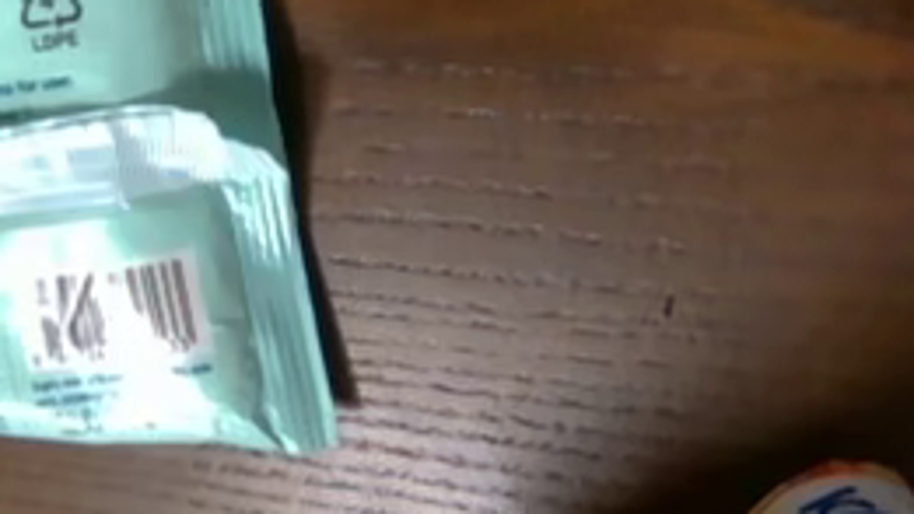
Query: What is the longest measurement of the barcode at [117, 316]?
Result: 2.5 cm
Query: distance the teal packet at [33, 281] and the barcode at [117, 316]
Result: 1.4 cm
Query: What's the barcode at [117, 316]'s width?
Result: 1.4 cm
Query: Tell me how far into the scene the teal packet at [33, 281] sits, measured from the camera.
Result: 16.9 cm
